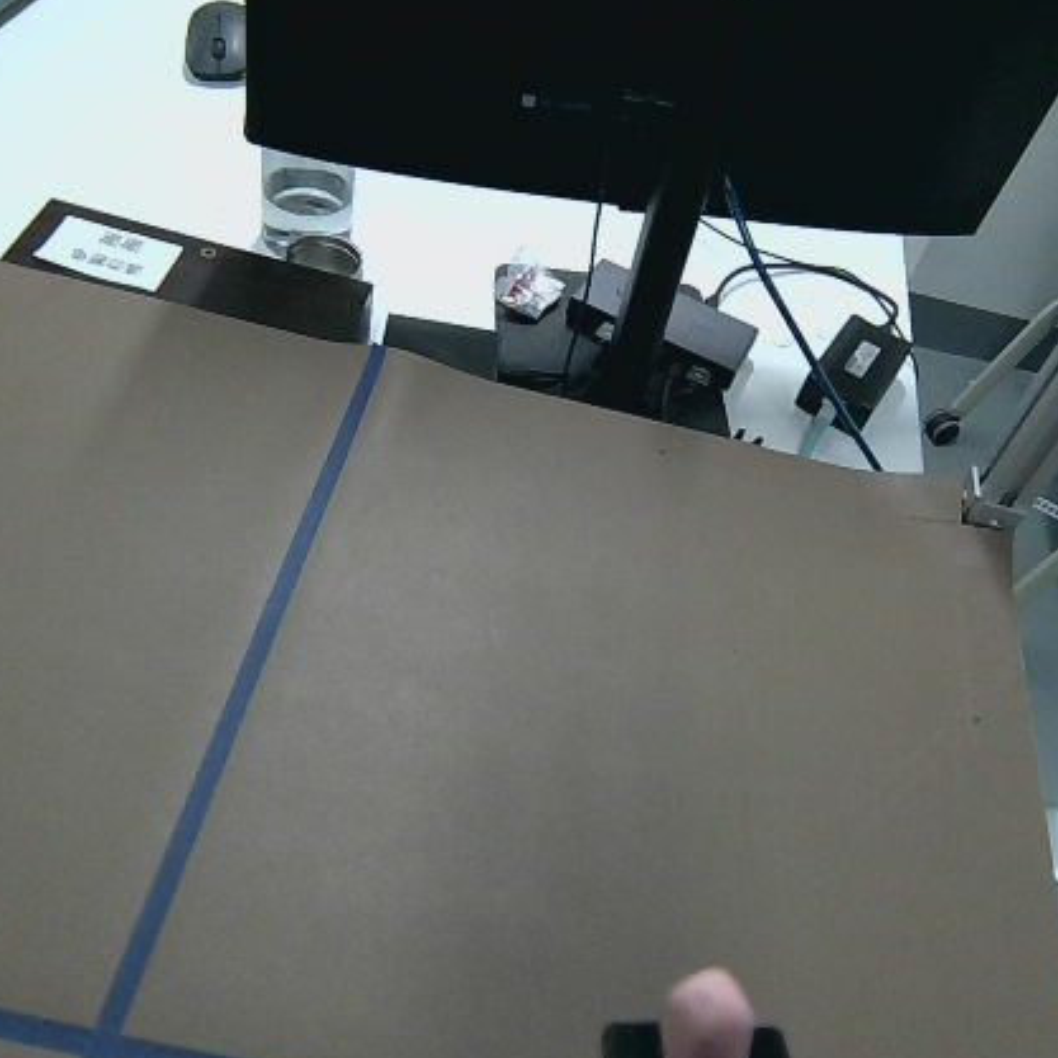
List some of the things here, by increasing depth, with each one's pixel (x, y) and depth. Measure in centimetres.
black box: [247, 285], 78.2 cm
clear glass cup: [300, 196], 87.7 cm
black power adapter: [861, 361], 90.7 cm
black computer mouse: [216, 29], 107.0 cm

